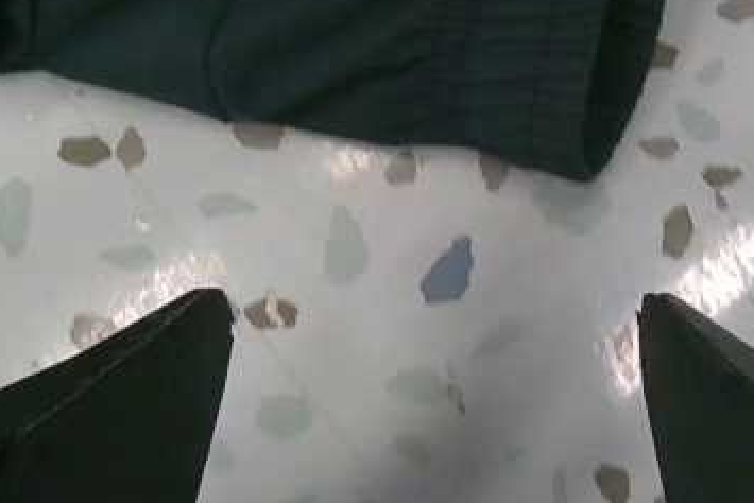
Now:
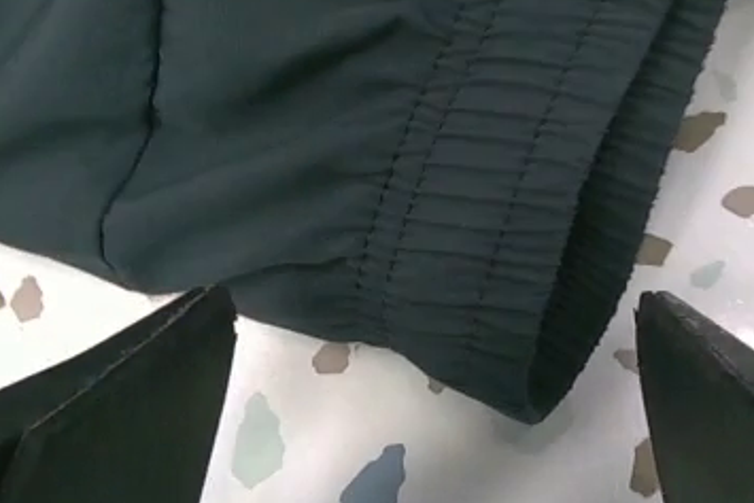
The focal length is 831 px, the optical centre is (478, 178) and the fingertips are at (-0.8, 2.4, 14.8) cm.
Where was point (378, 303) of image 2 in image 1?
[450, 93]
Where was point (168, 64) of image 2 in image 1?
out of view
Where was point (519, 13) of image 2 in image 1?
out of view
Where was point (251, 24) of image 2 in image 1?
out of view
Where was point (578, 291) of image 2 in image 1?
[611, 80]
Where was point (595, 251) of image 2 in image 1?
[622, 40]
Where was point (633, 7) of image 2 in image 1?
out of view
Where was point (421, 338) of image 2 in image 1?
[489, 120]
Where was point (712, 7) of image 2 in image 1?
out of view
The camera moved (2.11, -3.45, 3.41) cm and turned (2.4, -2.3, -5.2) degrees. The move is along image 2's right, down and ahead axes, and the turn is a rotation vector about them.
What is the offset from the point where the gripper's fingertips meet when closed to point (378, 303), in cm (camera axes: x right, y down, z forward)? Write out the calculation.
Same point in image 1: (450, 93)
Lens distortion: small
With the camera's turn undone = (450, 93) rotated by (-2.4, 2.3, 5.2) degrees = (490, 127)
Disparity in y = 127 − 303 = -176 px
Pixels from centre = 127 − 178 = -51 px
Depth = (focal length × move down − pixels from centre × move ahead) / disparity = (831 × (-3.45) − (-51) × 3.41) / (-176) = (-2866.95 − (-173.91)) / (-176) = -2693.04 / (-176) = 15.3 cm
Right of the camera = (x − centre x) × depth / focal length = (378 − 478) × 15.3 / 831 = -1.8 cm
Down from the camera = (y − centre y) × depth / focal length = (303 − 178) × 15.3 / 831 = 2.3 cm
Offset = (right, down, depth) − fingertips = (-1.8, 2.3, 15.3) − (-0.8, 2.4, 14.8) = (-1.0, -0.1, 0.5) cm
Would closing now pinch that exact spot? yes
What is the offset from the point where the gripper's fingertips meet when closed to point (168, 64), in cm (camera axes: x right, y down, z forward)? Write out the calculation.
Same point in image 1: out of view, so can't triangulate
Estimated depth ≈ 15.3 cm
Right of the camera = (x − centre x) × depth / focal length = (168 − 478) × 15.3 / 831 = -5.7 cm
Down from the camera = (y − centre y) × depth / focal length = (64 − 178) × 15.3 / 831 = -2.1 cm
Offset = (right, down, depth) − fingertips = (-5.7, -2.1, 15.3) − (-0.8, 2.4, 14.8) = (-4.9, -4.5, 0.5) cm
Would closing now pinch that exact spot? no
